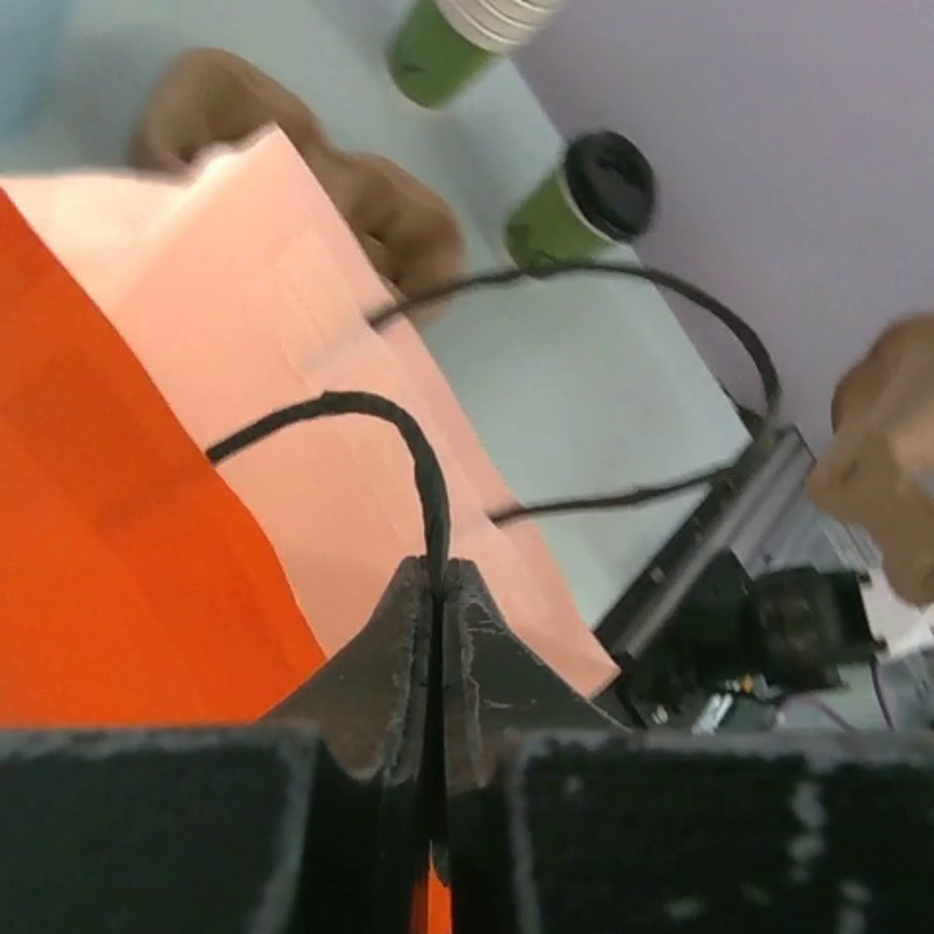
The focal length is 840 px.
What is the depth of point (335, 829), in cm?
4.1
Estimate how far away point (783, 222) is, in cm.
79.1
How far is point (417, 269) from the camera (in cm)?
57.3
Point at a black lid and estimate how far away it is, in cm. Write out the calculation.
Location: (606, 166)
Edges: (572, 143), (650, 222)
Apparent size = √((650 − 572)² + (222 − 143)²) = 111 px
Real size ≈ 8.4 cm
Depth = focal length × real size / apparent size = 840 × 8.4 / 111 = 63.6 cm
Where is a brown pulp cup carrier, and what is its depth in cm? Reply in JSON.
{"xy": [216, 102], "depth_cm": 51.4}
